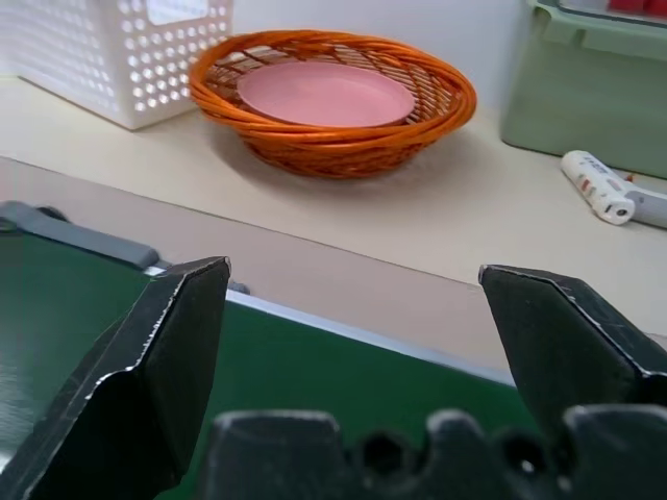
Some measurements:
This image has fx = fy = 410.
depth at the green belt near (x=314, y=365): 6.0 inches
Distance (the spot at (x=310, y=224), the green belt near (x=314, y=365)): 7.0 inches
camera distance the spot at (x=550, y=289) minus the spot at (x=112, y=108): -12.6 inches
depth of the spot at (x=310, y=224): 12.5 inches
